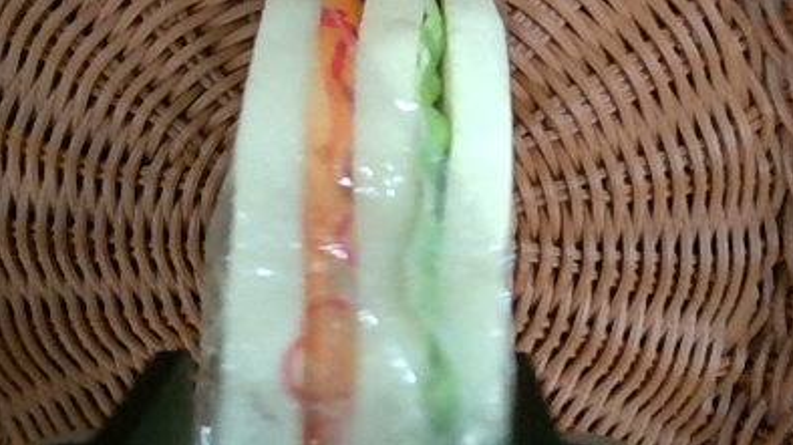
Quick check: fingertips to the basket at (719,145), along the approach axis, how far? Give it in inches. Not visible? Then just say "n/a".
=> About 1.1 in.
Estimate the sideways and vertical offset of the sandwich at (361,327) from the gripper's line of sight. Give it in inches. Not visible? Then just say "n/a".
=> Right by 0.2 in / up by 1.1 in.
